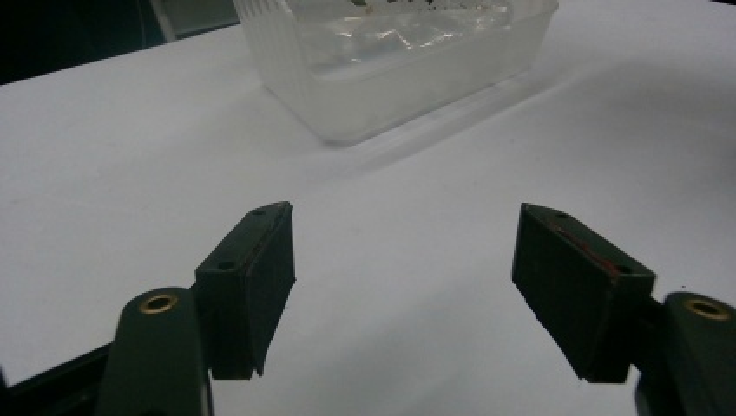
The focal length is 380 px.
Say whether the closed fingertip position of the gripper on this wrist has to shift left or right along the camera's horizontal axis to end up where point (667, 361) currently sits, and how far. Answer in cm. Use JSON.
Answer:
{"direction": "right", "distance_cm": 3.9}

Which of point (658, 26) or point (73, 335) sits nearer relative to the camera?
point (73, 335)

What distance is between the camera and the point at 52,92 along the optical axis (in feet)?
1.050

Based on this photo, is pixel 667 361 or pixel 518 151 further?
pixel 518 151

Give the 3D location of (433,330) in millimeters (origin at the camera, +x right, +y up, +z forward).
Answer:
(29, -54, 167)

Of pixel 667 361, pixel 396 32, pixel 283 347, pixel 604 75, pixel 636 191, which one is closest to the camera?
pixel 667 361

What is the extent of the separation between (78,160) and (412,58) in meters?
0.235

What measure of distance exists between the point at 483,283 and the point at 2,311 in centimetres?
23.1

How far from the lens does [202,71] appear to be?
1.114 feet

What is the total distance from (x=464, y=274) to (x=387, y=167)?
90 millimetres

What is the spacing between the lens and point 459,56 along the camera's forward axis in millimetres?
261

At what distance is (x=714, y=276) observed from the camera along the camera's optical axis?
184 millimetres

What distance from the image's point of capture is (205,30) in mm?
1515

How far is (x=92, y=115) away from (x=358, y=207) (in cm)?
23.6

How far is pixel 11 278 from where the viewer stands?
19.2cm

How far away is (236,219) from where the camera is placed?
0.216 m

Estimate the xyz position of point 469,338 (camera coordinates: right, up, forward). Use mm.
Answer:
(44, -57, 164)

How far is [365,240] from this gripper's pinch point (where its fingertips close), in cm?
9.1

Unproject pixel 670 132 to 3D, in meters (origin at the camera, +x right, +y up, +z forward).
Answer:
(0.215, 0.054, 0.265)

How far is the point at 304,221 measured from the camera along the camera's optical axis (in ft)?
0.701

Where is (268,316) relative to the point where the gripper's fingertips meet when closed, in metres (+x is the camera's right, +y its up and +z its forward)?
(-0.031, -0.016, -0.033)

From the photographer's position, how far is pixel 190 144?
0.265m

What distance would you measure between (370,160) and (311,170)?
1.54 inches

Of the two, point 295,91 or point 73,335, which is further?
point 295,91

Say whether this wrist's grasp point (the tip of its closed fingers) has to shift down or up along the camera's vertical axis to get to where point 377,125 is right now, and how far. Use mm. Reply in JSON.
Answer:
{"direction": "up", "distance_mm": 64}

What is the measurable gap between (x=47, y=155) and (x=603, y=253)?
33.2cm

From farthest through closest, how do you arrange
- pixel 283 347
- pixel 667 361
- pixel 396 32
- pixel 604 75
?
pixel 396 32 → pixel 604 75 → pixel 283 347 → pixel 667 361
